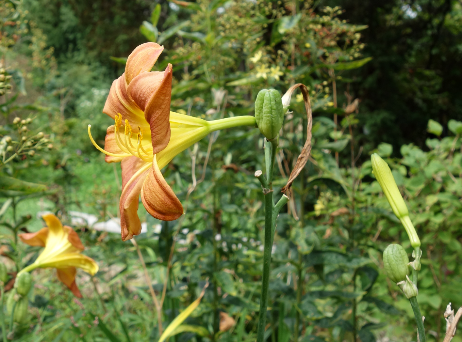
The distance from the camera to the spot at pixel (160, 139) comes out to 0.219 metres.
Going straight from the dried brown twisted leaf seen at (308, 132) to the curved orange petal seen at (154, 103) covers 0.080 metres.
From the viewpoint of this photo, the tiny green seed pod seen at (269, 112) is 0.211 metres away.
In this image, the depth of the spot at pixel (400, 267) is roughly 0.216 metres.
